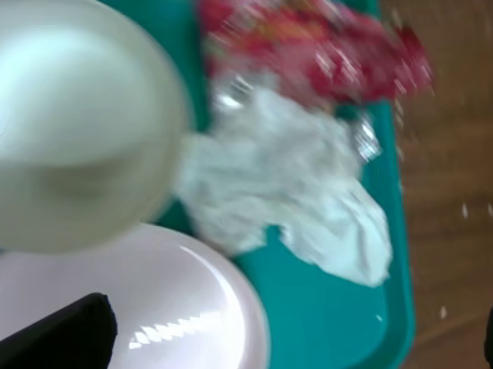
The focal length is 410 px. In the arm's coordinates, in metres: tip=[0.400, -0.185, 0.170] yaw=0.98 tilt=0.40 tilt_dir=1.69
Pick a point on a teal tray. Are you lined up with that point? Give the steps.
Teal tray: at (341, 321)
Spot straight below the gripper: (221, 180)
Offset right in the picture ~ 0.088 m
Offset up in the picture ~ -0.119 m
Picture right, in the arm's axes = (cos(yaw), sin(yaw)) = (cos(0.98), sin(0.98)) = (0.557, 0.830)
Picture up, in the arm's axes = (-sin(yaw), cos(yaw)) = (-0.830, 0.557)
Move = offset right * picture right + offset up * picture up = 0.088 * (0.557, 0.830) + (-0.119) * (-0.830, 0.557) = (0.148, 0.007) m
Target = tip + move = (0.400, -0.185) + (0.148, 0.007) = (0.548, -0.178) m
Distance to move = sqrt(0.148**2 + 0.007**2) = 0.148 m
Lined up (within 0.02 m)? 0.148 >= 0.02, so no
